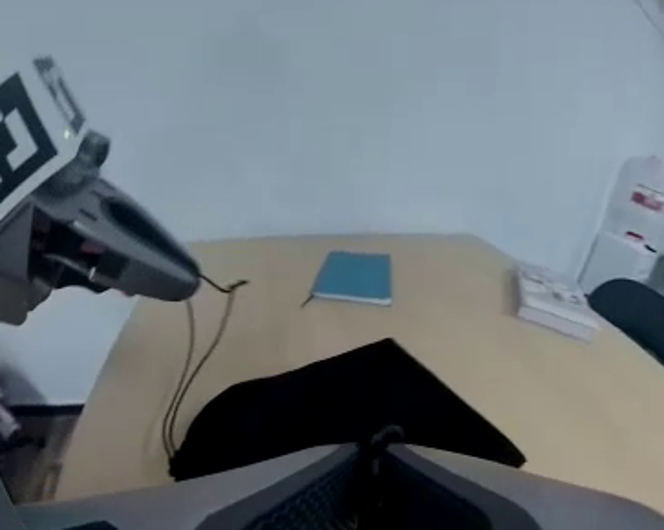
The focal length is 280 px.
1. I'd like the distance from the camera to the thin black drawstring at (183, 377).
approximately 30.9 cm
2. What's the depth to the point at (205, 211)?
approximately 73.5 cm
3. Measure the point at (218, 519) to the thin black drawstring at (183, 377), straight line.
approximately 31.4 cm
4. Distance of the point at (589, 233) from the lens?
approximately 108.4 cm
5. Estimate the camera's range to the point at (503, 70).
approximately 70.0 cm
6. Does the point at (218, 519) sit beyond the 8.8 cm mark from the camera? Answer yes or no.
no
